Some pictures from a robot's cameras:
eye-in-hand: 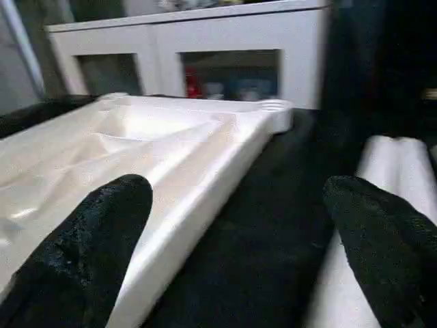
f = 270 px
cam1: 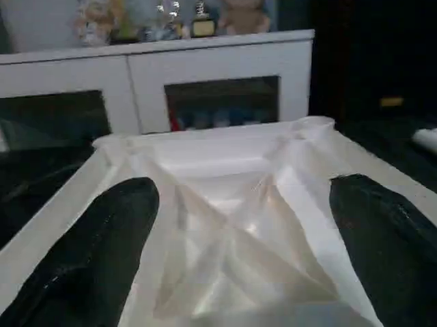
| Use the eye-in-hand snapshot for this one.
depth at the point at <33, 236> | 25.1 cm |
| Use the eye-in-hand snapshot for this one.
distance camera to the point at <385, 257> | 7.0 cm |
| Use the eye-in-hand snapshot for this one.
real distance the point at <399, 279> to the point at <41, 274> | 8.0 cm |
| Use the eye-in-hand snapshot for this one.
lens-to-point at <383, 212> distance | 7.1 cm |
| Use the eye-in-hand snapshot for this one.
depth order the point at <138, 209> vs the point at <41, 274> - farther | the point at <138, 209> |
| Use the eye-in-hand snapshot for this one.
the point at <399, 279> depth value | 6.5 cm |
